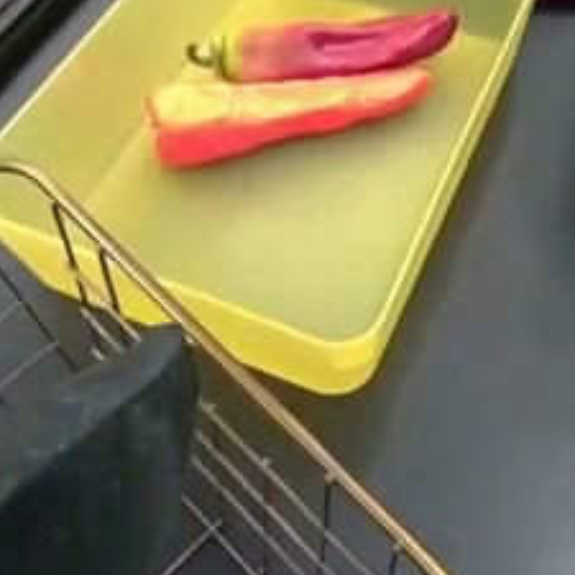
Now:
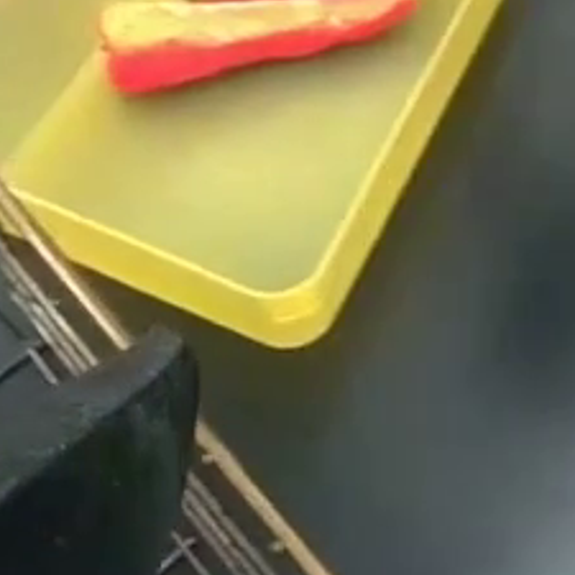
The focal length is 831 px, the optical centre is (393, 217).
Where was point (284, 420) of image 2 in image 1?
[337, 459]
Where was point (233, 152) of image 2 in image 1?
[273, 218]
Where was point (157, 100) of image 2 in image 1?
[200, 173]
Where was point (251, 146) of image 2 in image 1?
[289, 213]
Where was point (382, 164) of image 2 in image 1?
[423, 228]
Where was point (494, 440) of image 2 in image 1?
[526, 472]
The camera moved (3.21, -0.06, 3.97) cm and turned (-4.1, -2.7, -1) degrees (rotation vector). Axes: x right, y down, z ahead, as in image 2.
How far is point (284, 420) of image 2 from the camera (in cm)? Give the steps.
Match in image 1: (337, 459)
Lens distortion: small
With the camera's turn undone = (337, 459) rotated by (4.1, 2.7, 1) degrees = (373, 395)
Parallax in x = 373 - 284 = 89 px
Pixels from centre = 373 - 393 = -20 px
Depth = (focal length · move right - pixels from centre · move ahead) / parallax = (831 · 3.21 - (-20) · 3.97) / 89 = (2667.51 - (-79.4)) / 89 = 2746.91 / 89 = 30.9 cm
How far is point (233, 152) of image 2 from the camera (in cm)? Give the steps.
Match in image 1: (273, 218)
Lens distortion: small
With the camera's turn undone = (273, 218) rotated by (4.1, 2.7, 1) degrees = (313, 157)
Parallax in x = 313 - 233 = 80 px
Pixels from centre = 313 - 393 = -80 px
Depth = (focal length · move right - pixels from centre · move ahead) / parallax = (831 · 3.21 - (-80) · 3.97) / 80 = (2667.51 - (-317.6)) / 80 = 2985.11 / 80 = 37.3 cm
